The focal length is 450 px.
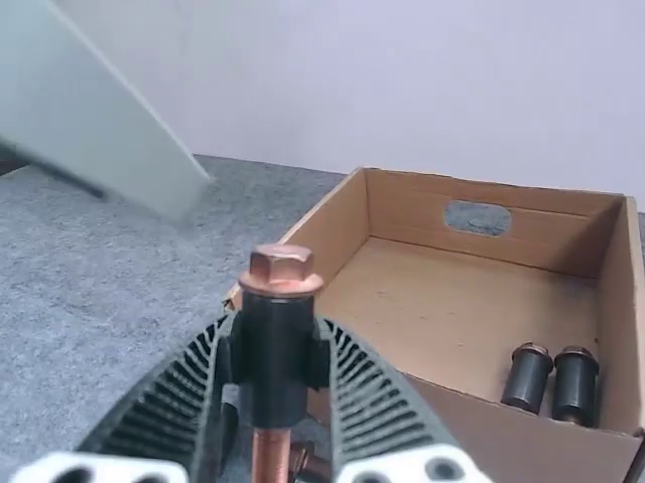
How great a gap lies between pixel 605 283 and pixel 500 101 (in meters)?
0.192

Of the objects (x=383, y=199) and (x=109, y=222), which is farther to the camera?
(x=109, y=222)

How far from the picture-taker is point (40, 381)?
0.299 metres

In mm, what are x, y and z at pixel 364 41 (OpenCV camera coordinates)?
(33, -192, 437)

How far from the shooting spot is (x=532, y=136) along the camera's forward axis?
403 millimetres

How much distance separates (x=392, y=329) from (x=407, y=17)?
0.932ft

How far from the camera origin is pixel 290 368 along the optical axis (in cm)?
11.7

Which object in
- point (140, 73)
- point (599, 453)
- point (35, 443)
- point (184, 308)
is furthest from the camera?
point (140, 73)

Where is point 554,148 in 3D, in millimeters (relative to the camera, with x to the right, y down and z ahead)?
(197, -81, 398)

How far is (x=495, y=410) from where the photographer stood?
0.173 metres

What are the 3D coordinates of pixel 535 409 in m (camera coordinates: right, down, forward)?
(0.100, 0.081, 0.221)

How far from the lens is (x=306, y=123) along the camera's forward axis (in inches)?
20.23

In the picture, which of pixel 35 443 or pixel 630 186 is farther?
pixel 630 186

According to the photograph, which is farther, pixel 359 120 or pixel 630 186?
pixel 359 120

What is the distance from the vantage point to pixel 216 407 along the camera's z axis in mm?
97

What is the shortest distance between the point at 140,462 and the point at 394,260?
29.5cm

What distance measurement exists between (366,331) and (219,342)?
0.626 ft

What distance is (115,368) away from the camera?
0.306 metres

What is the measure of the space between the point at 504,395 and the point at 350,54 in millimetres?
349

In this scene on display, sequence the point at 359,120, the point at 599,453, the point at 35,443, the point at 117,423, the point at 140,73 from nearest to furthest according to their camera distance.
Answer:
the point at 117,423 → the point at 599,453 → the point at 35,443 → the point at 359,120 → the point at 140,73

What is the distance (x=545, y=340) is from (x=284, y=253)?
0.219 metres

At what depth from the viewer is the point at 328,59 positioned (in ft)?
1.525

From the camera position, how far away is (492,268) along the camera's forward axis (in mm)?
337
